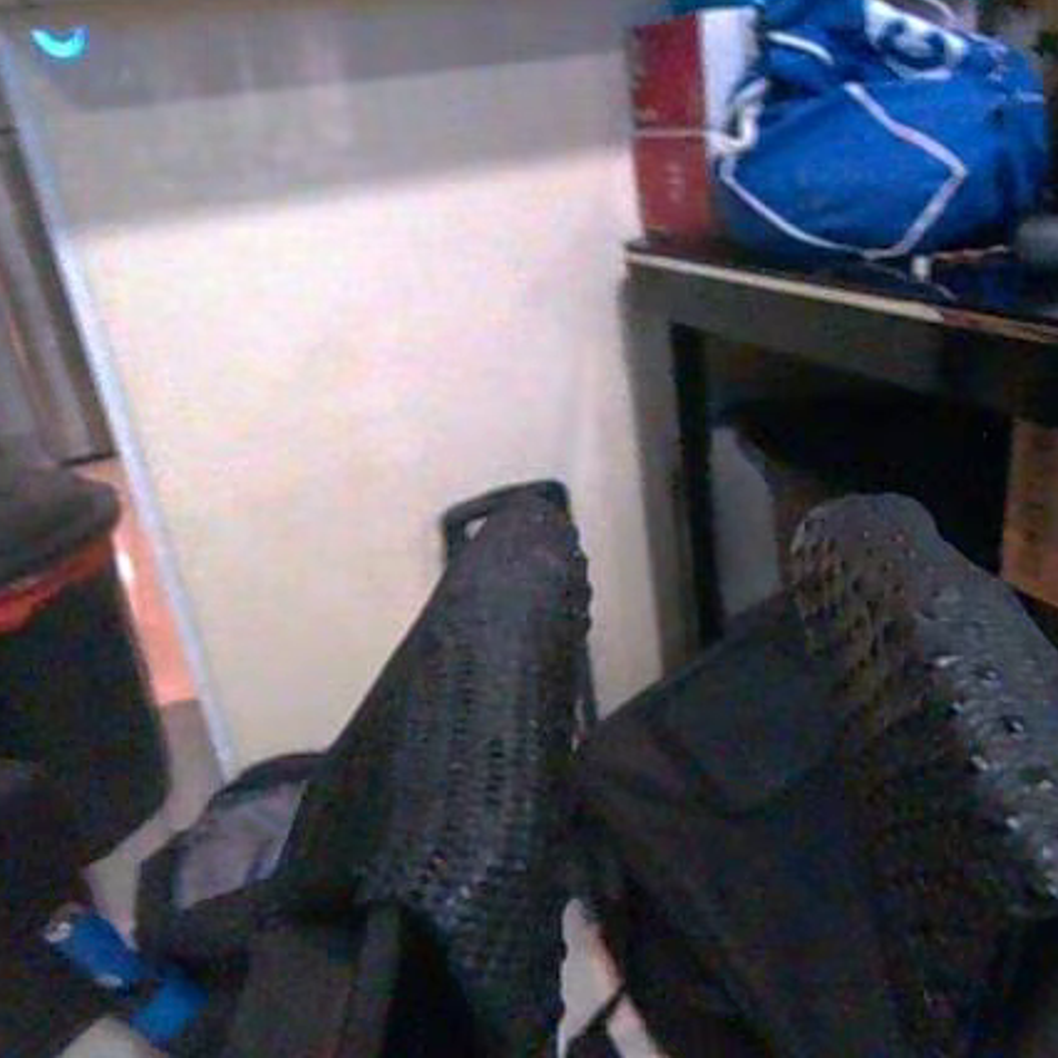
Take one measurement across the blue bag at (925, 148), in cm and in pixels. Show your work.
Physical size ≈ 25.7 cm
Opposite edges: (738, 87), (1041, 186)
Apparent size = √((1041 - 738)² + (186 - 87)²) = 319 px
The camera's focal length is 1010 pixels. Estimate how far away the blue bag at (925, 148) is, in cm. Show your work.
Depth = focal length · physical size / apparent size = 1010 · 25.7 / 319 = 81.4 cm
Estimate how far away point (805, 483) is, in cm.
102.3
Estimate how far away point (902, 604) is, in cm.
8.2
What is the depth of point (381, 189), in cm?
91.8
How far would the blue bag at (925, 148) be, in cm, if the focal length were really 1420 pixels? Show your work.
Depth = focal length · physical size / apparent size = 1420 · 25.7 / 319 = 114.4 cm
